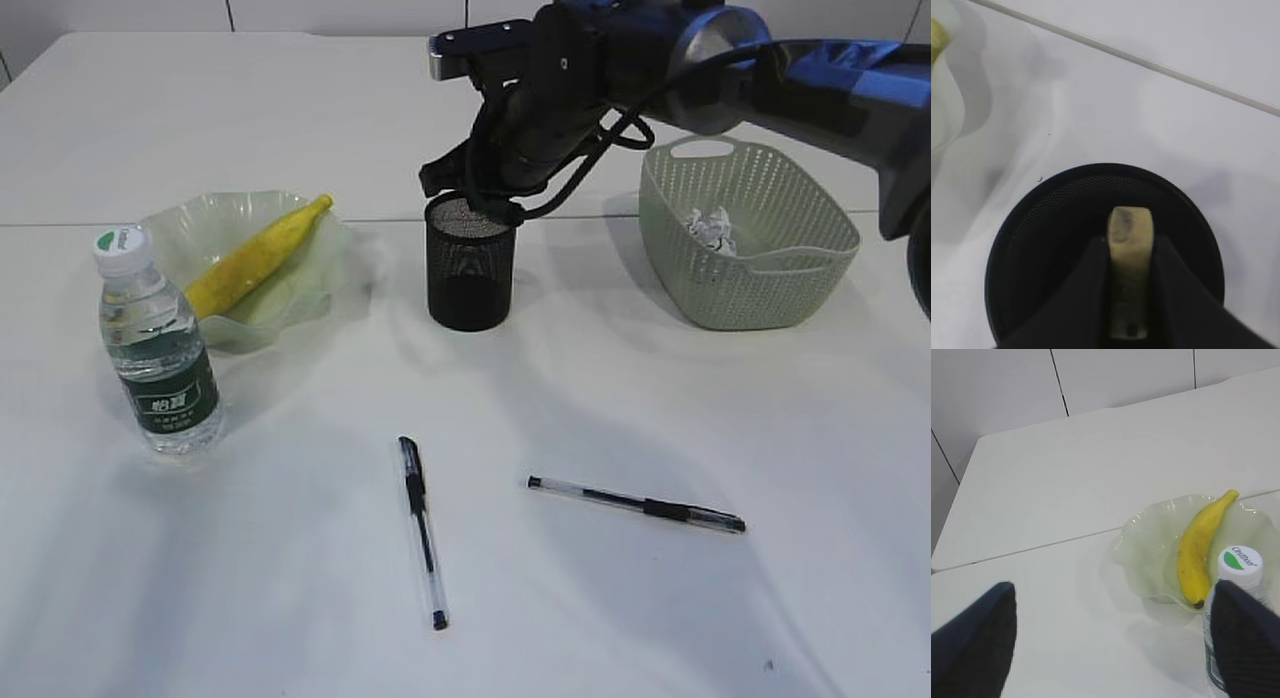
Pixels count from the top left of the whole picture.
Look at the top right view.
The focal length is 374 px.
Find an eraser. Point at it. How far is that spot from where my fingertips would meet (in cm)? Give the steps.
Where the fingertips would meet: at (1127, 247), depth ≈ 12.1 cm
Eraser: at (1128, 267), depth ≈ 10.3 cm
Forward = object depth - fingertip depth = 10.3 - 12.1 = -1.8 cm
Right of the fingertips ≈ 0.0 cm
Down from the fingertips ≈ 0.2 cm
Straight-line distance = √(forward² + right² + down²) = √((-1.8)² + 0.0² + 0.2²) = 1.8 cm
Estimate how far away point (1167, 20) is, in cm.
29.6
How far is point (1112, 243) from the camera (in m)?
0.102
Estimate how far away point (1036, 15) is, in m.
0.296
